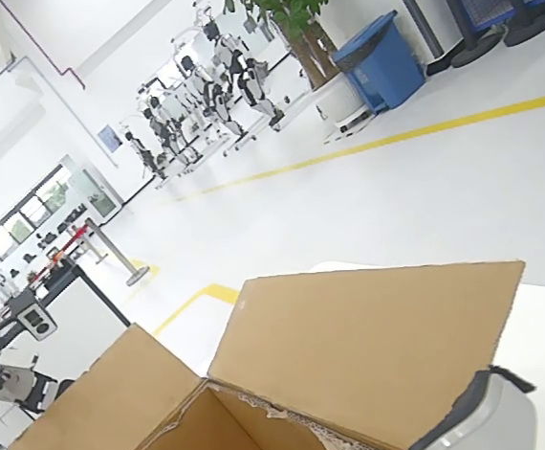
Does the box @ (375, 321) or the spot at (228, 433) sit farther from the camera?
The spot at (228, 433) is the farther one.
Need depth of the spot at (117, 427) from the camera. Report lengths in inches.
Its depth is about 18.7 in.
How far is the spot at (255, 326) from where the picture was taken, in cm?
47.2 cm or so.
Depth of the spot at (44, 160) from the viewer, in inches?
It's roughly 219.3 in from the lens.
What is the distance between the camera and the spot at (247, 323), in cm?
It's 48.7 cm away.
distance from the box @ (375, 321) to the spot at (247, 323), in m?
Roughly 0.165 m in a straight line.
